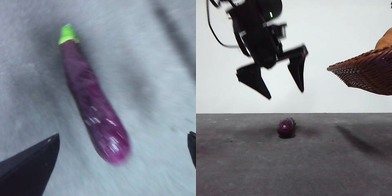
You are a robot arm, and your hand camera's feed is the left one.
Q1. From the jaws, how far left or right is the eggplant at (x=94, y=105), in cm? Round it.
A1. left 3

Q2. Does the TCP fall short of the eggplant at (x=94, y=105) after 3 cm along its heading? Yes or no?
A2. Yes.

